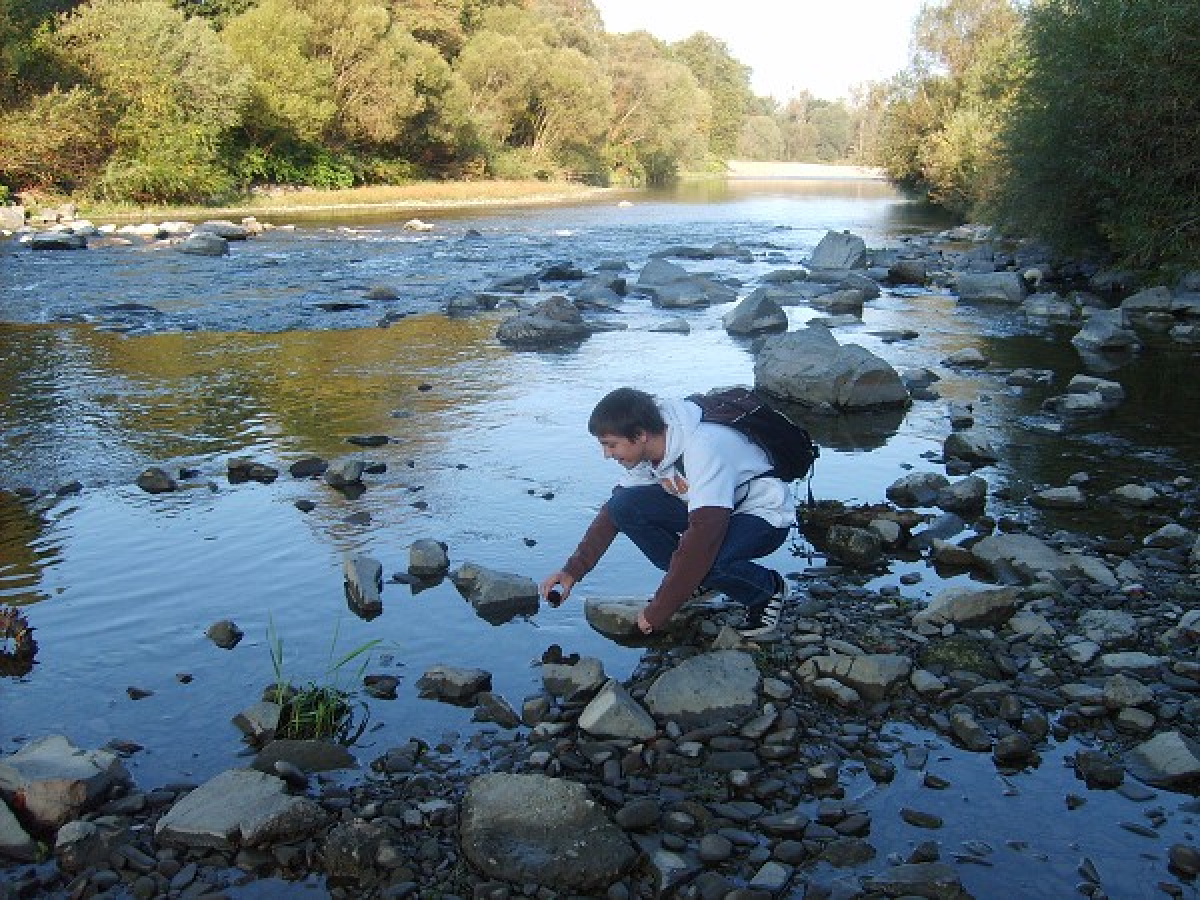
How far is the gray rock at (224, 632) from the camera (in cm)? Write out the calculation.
Edge pixels: (212, 623), (237, 646)
Physical span ≈ 17.5 cm
Apparent span = √((237 − 212)² + (646 − 623)²) = 34 px
Focal length ≈ 1130 px
Distance from the camera = focal length × physical span ÷ apparent span = 1130 × 17.5 ÷ 34 = 581.6 cm
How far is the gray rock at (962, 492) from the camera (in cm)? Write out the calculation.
Edge pixels: (938, 495), (987, 495)
Physical span ≈ 35.4 cm
Apparent span = 987 − 938 = 49 px
Distance from the camera = focal length × physical span ÷ apparent span = 1130 × 35.4 ÷ 49 = 816.4 cm
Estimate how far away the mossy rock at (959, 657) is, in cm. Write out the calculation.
Edge pixels: (920, 654), (998, 668)
Physical span ≈ 39.0 cm
Apparent span = √((998 − 920)² + (668 − 654)²) = 79 px
Distance from the camera = focal length × physical span ÷ apparent span = 1130 × 39.0 ÷ 79 = 557.8 cm
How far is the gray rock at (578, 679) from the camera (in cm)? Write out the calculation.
Edge pixels: (542, 686), (606, 675)
Physical span ≈ 30.8 cm
Apparent span = √((606 − 542)² + (686 − 675)²) = 65 px
Distance from the camera = focal length × physical span ÷ apparent span = 1130 × 30.8 ÷ 65 = 535.4 cm
